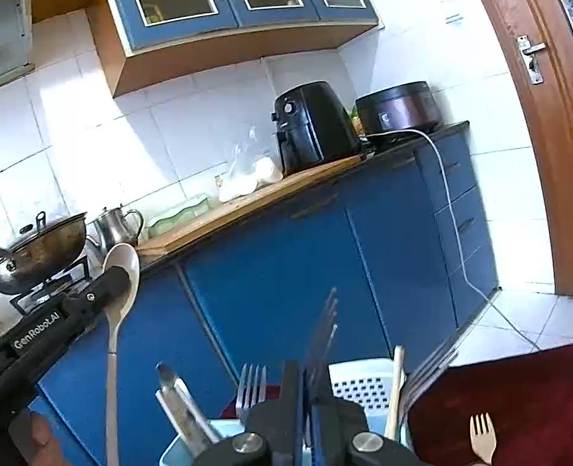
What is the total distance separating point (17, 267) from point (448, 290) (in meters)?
1.357

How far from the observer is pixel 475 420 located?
319mm

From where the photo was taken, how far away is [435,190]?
123.7 cm

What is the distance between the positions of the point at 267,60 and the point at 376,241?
96.5 cm

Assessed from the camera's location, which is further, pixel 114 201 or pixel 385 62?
pixel 385 62

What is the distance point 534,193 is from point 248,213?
3.773 ft

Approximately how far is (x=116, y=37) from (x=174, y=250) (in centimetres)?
71.3

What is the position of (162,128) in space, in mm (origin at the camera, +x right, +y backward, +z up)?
(-450, -1262, 386)

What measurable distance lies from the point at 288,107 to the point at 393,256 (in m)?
0.597

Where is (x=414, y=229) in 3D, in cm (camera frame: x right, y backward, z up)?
(41.7, -116.6, 1.7)

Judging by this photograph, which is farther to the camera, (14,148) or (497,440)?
(14,148)

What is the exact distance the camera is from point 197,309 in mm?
767

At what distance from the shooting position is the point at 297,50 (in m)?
1.550

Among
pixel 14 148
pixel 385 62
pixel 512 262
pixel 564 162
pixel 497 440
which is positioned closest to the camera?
pixel 497 440

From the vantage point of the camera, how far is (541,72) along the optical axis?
988 millimetres

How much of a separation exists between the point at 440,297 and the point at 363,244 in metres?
0.439

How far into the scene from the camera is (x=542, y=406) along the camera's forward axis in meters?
0.288

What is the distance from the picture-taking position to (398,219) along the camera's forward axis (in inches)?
44.21

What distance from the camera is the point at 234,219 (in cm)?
79.4

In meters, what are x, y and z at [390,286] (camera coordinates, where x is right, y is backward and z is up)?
(0.320, -1.098, -0.161)

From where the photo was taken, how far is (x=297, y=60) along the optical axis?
1592 mm

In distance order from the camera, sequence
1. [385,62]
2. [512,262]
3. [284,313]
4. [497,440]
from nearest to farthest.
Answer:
[497,440] → [284,313] → [512,262] → [385,62]

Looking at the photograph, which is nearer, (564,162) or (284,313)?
(284,313)
